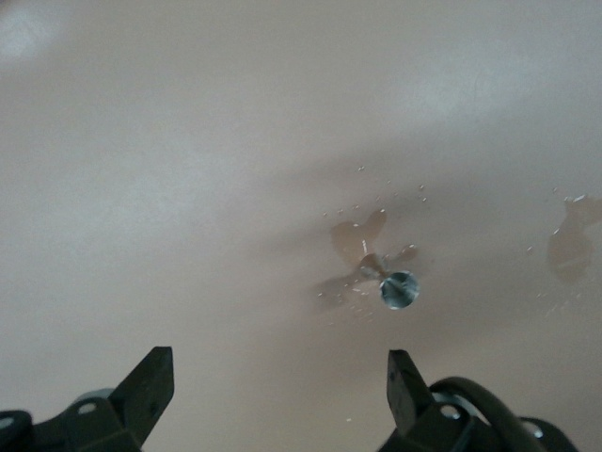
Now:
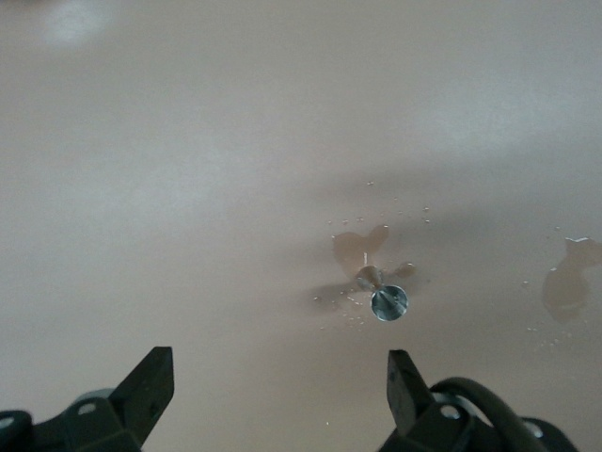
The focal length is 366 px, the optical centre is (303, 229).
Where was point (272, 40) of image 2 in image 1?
[239, 31]
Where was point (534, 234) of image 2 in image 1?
[533, 199]
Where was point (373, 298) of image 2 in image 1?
[382, 287]
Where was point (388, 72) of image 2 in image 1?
[364, 51]
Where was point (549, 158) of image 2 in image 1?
[539, 120]
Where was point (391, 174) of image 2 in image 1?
[382, 156]
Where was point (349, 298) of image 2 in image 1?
[354, 289]
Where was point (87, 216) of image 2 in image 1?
[68, 241]
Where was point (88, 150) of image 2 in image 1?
[59, 171]
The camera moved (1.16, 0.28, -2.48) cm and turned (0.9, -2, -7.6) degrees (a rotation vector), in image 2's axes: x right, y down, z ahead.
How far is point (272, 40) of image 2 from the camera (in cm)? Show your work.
In image 1: (239, 31)
Lens distortion: small
With the camera's turn undone = (239, 31) rotated by (-0.9, 2, 7.6) degrees = (279, 33)
Parallax in x = 279 - 272 = 7 px, too small to triangulate
Depth by eye ≈ 52.4 cm
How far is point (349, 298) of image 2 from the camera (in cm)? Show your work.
In image 1: (354, 289)
Lens distortion: small
With the camera's turn undone = (354, 289) rotated by (-0.9, 2, 7.6) degrees = (358, 302)
Parallax in x = 358 - 349 = 9 px, too small to triangulate
Depth by eye ≈ 58.0 cm
